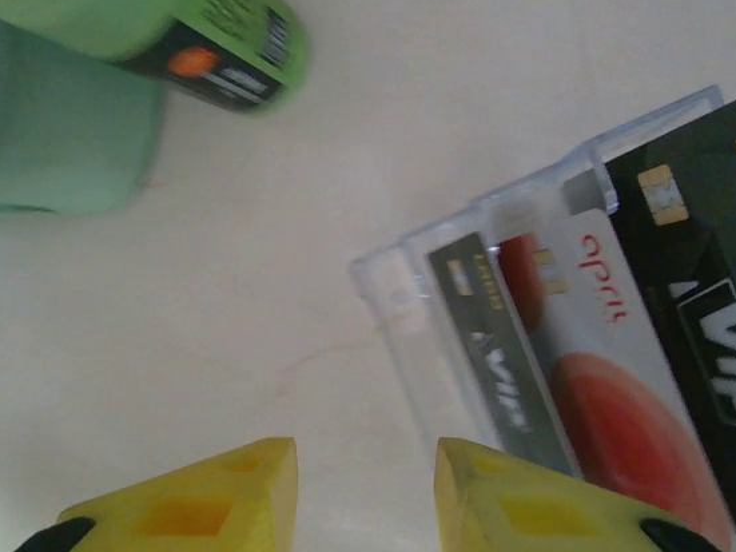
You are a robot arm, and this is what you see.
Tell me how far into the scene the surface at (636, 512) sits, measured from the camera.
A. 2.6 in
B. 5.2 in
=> A.
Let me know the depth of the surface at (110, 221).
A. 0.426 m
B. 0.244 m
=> B.
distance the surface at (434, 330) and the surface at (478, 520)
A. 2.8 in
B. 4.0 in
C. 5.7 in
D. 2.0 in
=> C.
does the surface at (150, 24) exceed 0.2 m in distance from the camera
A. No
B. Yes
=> A.
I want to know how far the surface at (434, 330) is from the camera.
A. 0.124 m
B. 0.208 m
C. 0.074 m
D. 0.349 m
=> B.
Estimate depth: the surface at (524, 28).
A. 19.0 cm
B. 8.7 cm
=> A.
